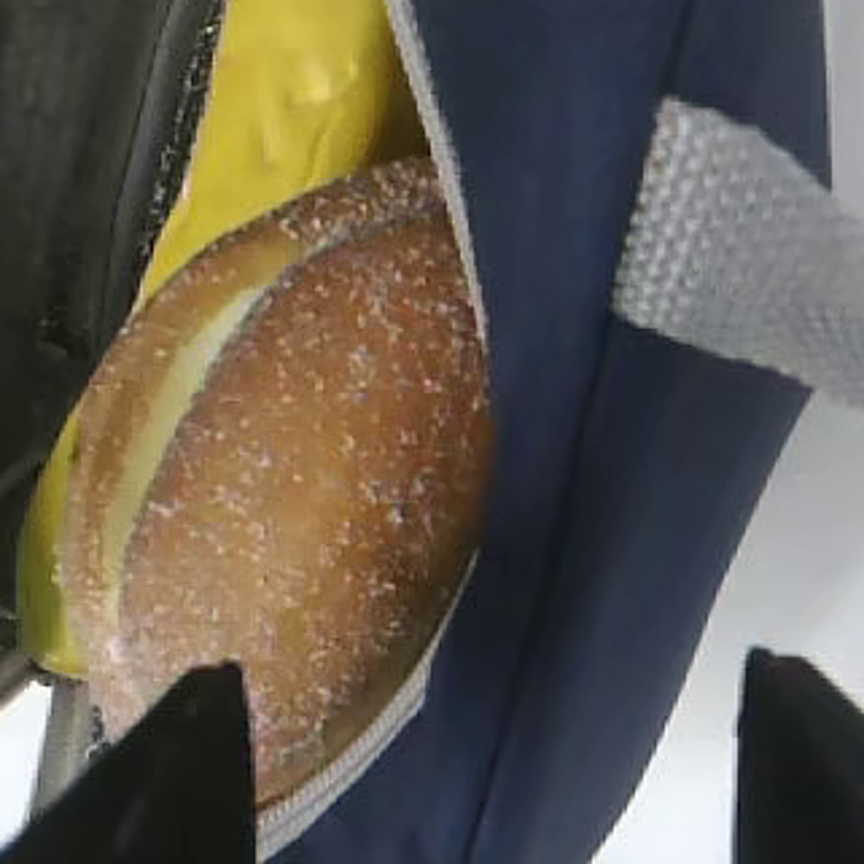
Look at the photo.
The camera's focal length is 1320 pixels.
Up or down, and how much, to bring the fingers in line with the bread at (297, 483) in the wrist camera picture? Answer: Up: 0.3 cm
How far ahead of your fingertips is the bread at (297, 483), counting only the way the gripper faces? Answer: 5.2 cm
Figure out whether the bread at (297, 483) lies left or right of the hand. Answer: Left
